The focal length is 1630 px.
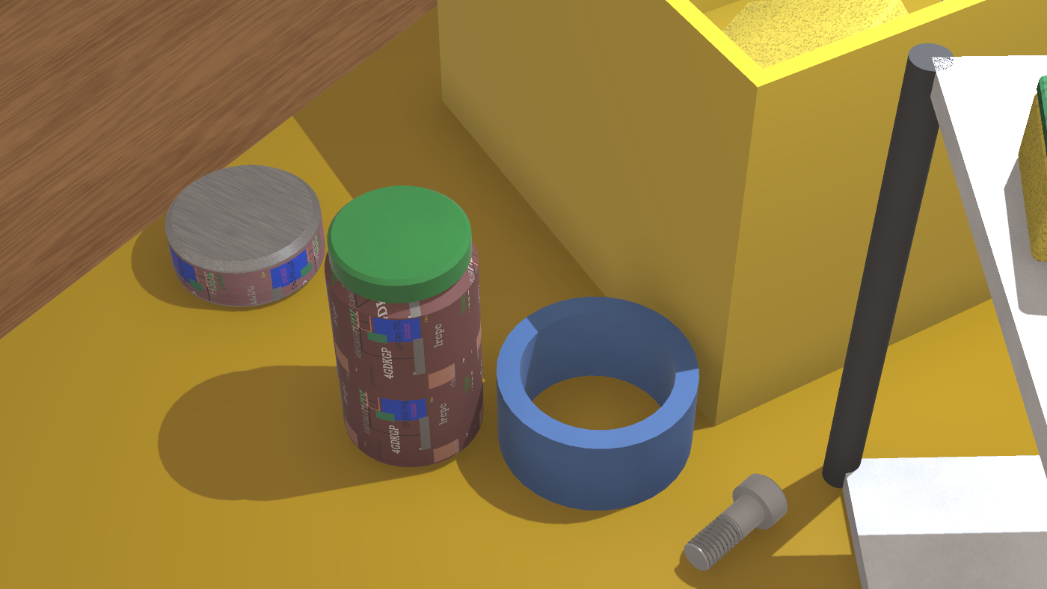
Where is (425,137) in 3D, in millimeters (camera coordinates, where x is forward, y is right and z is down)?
(988, -59, -95)

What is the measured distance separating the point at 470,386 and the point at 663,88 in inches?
6.71

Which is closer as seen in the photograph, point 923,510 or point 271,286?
point 923,510

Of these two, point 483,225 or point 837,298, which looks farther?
point 483,225

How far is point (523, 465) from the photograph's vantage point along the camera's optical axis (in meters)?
0.80

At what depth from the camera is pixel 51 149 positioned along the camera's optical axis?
223.1cm

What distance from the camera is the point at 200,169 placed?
2.20m

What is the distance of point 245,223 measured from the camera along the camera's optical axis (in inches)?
34.86

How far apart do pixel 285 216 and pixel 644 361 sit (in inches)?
8.42

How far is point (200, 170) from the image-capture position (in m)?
2.20

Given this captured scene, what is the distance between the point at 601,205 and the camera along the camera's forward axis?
856 millimetres

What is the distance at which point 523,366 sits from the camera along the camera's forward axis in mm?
811

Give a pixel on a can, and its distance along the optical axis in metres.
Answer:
(245, 235), 0.879 metres

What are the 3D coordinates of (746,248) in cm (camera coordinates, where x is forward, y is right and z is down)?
(74.3, 10.2, -2.1)

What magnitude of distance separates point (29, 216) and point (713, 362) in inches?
60.33

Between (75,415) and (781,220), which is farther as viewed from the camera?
(75,415)

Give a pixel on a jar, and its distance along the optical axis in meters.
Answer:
(406, 324), 0.732 meters

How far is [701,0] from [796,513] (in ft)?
1.31

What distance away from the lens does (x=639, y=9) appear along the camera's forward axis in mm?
739
